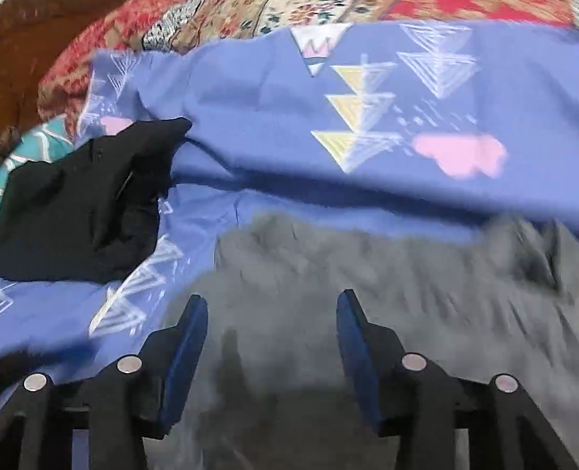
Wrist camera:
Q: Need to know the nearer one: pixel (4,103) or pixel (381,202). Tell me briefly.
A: Pixel (381,202) is closer to the camera.
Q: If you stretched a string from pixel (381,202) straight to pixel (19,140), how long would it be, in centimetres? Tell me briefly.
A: Looks like 73.2 cm.
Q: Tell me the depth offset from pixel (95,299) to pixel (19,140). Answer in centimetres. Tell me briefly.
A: The gap is 18.8 cm.
